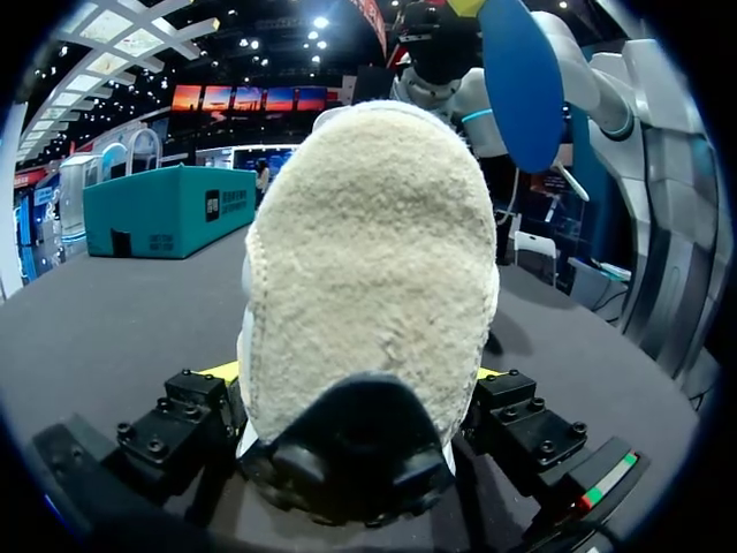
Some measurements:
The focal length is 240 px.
**Question:** What's the depth of the point at column 250, row 128 in this frame? Use meters.
**Answer:** 4.4 meters

**Question:** For this image, determine the depth of the point at column 190, row 142. Use meters.
**Answer:** 4.1 meters

**Question:** Tell me how far into the scene the point at column 326, row 96 sits, measured from the camera. Use meters.
**Answer:** 4.5 meters

**Question:** Quick one: depth of the point at column 333, row 98? Use meters.
**Answer:** 4.6 meters

**Question:** Which of the point at column 185, row 272 and the point at column 228, row 439 is at the front, depth-wise?
**Answer:** the point at column 228, row 439

